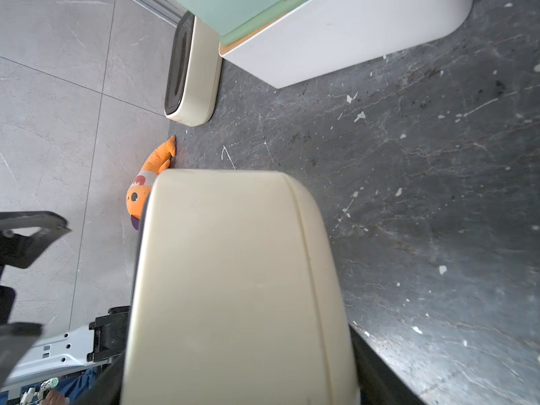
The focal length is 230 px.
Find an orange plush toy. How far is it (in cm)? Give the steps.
Position in the image: (157, 163)
Edges: (130, 215), (168, 139)
Apparent span = sqrt((168 - 130)^2 + (215 - 139)^2) = 85 px
Real span: about 20.8 cm
Depth = focal length * real span / apparent span = 230 * 20.8 / 85 = 56.3 cm
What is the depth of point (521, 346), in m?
0.134
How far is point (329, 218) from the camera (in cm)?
23.9
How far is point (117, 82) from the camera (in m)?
0.645
